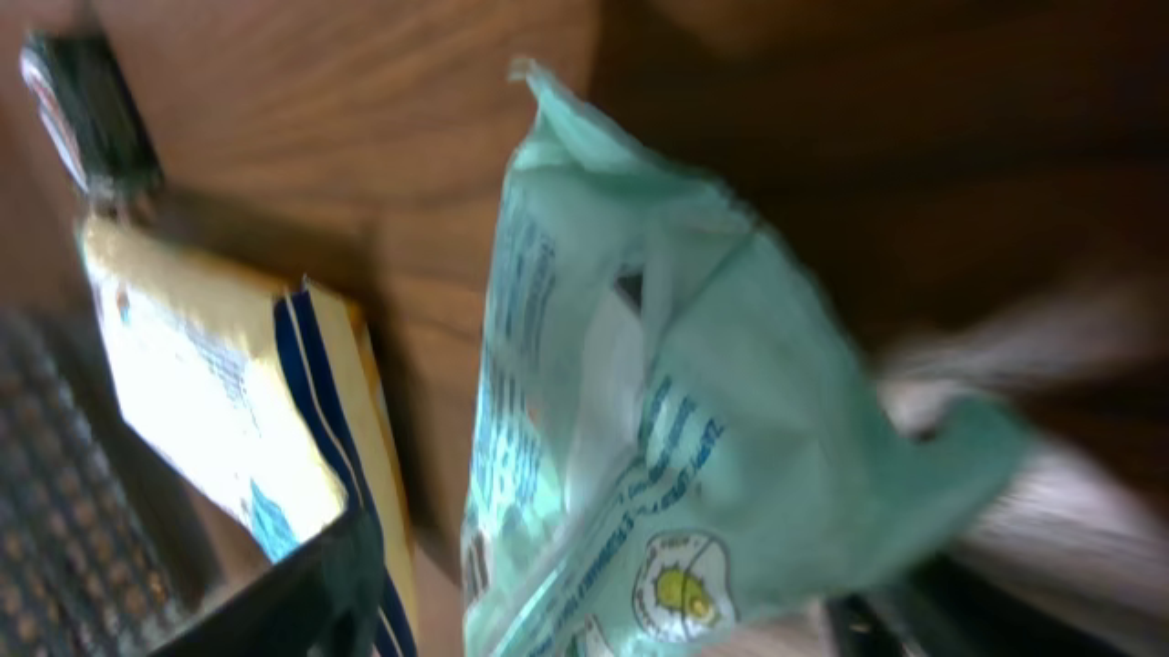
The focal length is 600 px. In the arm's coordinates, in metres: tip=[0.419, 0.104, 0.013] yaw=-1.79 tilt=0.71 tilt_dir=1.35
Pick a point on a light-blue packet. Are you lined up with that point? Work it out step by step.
Light-blue packet: at (704, 491)
Going straight down, the gripper lands at: (578, 543)
Offset right in the image ≈ 0.023 m
Offset up in the image ≈ 0.027 m
Image right, in the arm's axes = (cos(yaw), sin(yaw)) = (cos(-1.79), sin(-1.79)) = (-0.217, -0.976)
Image up, in the arm's axes = (-sin(yaw), cos(yaw)) = (0.976, -0.217)
Move = offset right · image right + offset up · image up = 0.023 · (-0.217, -0.976) + 0.027 · (0.976, -0.217) = (0.021, -0.028) m
Goal = tip + move = (0.419, 0.104) + (0.021, -0.028) = (0.440, 0.076) m
Length of the move = √(0.021² + (-0.028)²) = 0.035 m
Lined up (within 0.02 m)? 0.035 ≥ 0.02, so no
